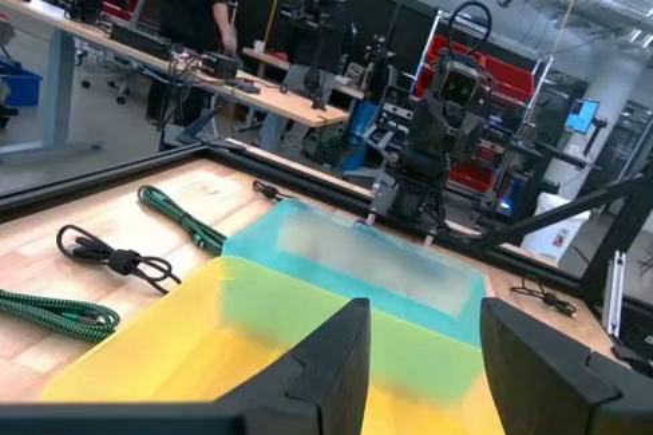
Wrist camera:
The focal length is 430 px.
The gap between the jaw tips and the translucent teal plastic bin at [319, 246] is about 443 mm.
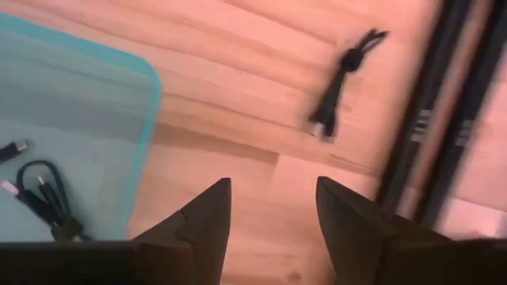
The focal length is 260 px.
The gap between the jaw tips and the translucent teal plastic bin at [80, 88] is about 196 mm.
